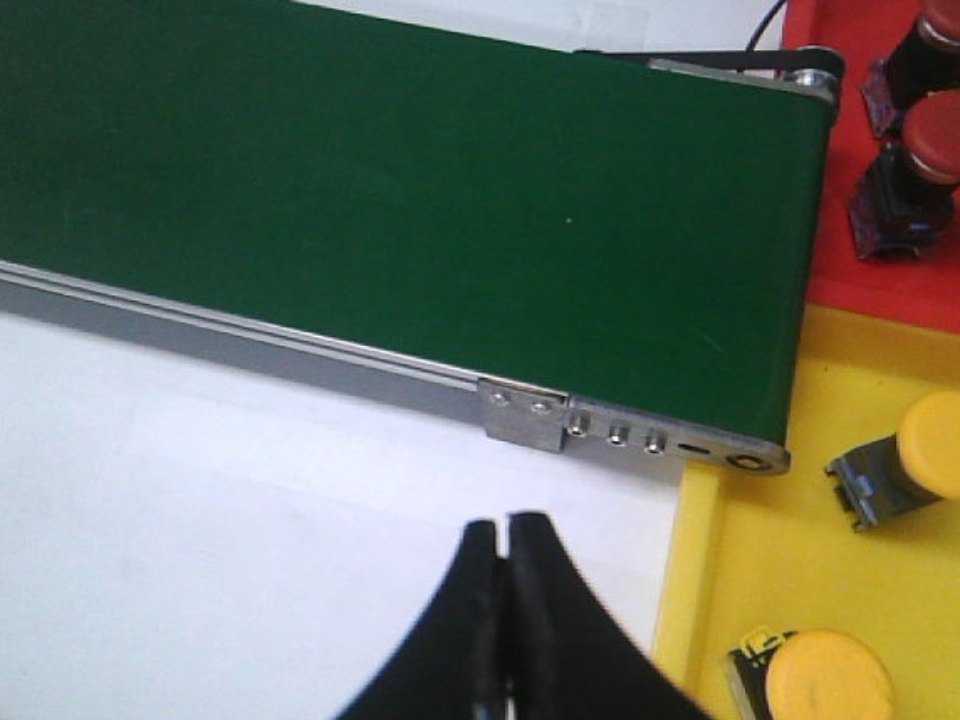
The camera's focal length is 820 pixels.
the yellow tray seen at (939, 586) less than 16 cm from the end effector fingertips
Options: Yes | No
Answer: No
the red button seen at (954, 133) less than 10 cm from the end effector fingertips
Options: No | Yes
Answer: No
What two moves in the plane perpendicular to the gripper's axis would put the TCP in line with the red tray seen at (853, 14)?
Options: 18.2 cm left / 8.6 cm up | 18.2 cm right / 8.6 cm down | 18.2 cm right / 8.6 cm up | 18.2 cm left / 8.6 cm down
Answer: 18.2 cm right / 8.6 cm up
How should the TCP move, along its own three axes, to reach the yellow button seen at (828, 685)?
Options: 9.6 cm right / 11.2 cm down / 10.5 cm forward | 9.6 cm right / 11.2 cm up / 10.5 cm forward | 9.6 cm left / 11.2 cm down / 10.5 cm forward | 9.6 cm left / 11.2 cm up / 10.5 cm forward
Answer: 9.6 cm right / 11.2 cm down / 10.5 cm forward
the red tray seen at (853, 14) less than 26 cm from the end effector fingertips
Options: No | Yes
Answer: No
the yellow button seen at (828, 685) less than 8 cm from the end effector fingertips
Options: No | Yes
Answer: No
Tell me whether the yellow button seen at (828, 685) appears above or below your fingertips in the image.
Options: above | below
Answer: below
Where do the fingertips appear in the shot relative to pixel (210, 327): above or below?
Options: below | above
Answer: below
